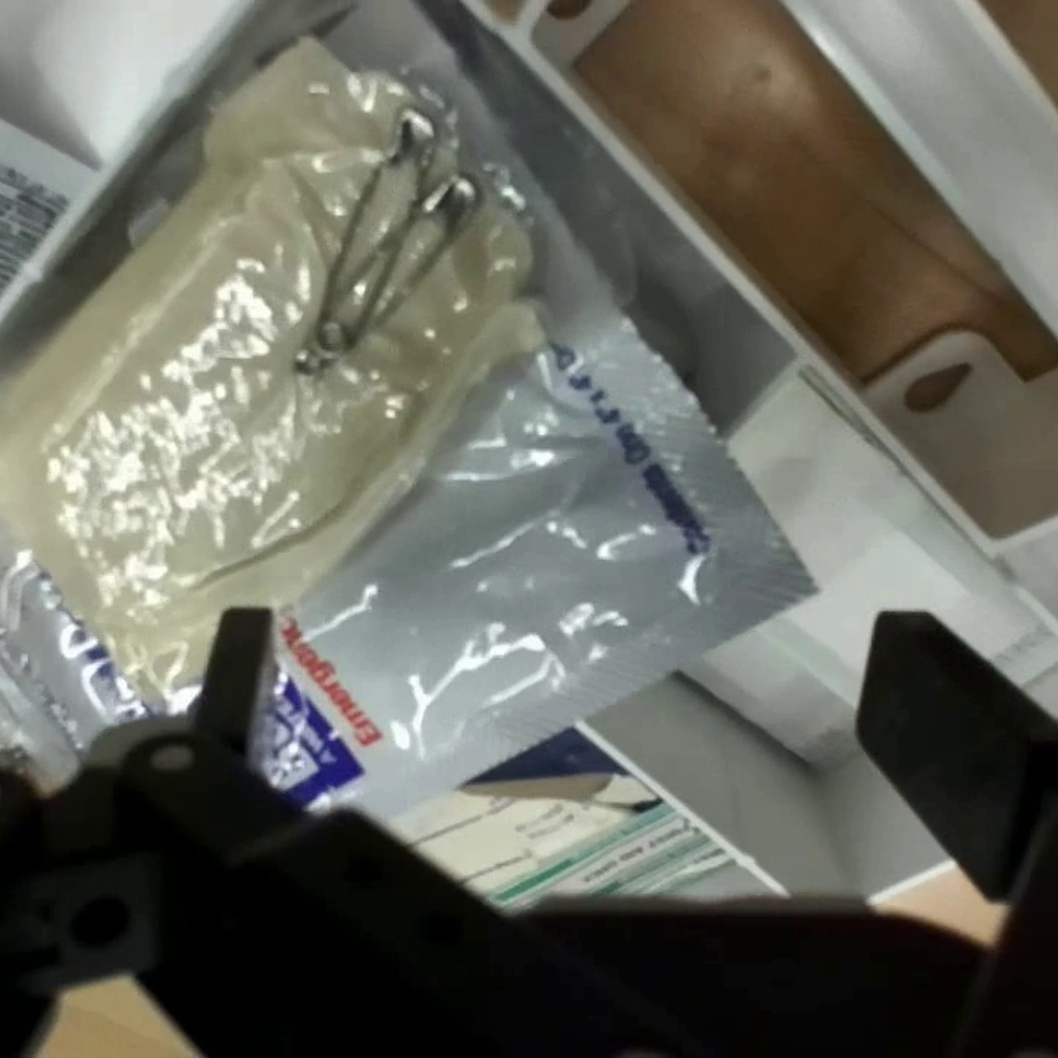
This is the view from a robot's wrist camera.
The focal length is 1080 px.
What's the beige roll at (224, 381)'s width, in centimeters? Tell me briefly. The physical width of the beige roll at (224, 381) comes out to 5.5 cm.
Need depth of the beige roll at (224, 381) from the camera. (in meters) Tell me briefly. The beige roll at (224, 381) sits 0.166 m from the camera.
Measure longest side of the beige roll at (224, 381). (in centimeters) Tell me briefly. The maximum extent of the beige roll at (224, 381) is roughly 9.6 cm.
